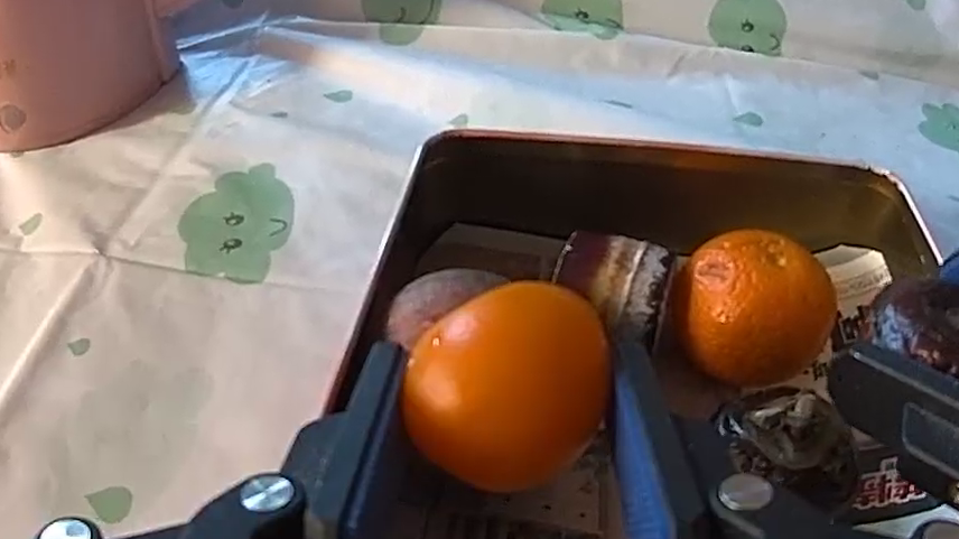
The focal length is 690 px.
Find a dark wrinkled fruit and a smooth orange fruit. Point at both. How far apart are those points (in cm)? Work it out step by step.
Dark wrinkled fruit: at (930, 322), depth ≈ 11.4 cm
Smooth orange fruit: at (506, 382), depth ≈ 10.1 cm
Difference in the image plane ≈ 8.2 cm
Depth difference = 11.4 − 10.1 = 1.3 cm
Straight-line distance = √(difference in the image plane² + depth difference²) = √(8.2² + 1.3²) = 8.3 cm
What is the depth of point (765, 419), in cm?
14.5
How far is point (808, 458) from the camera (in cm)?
13.7
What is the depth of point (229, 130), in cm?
28.6
